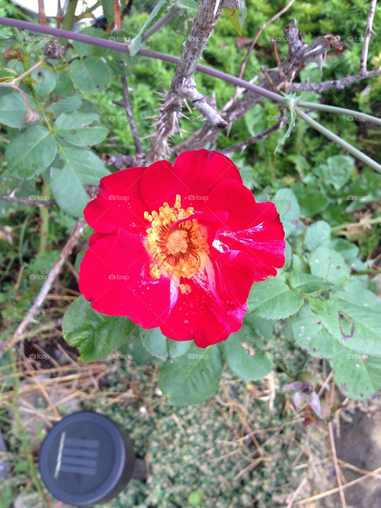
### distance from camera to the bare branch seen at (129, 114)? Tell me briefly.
About 10.4 inches from the camera.

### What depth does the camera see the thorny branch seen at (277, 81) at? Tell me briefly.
The thorny branch seen at (277, 81) sits about 9.8 inches away.

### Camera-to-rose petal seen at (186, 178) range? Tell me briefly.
About 7.8 inches.

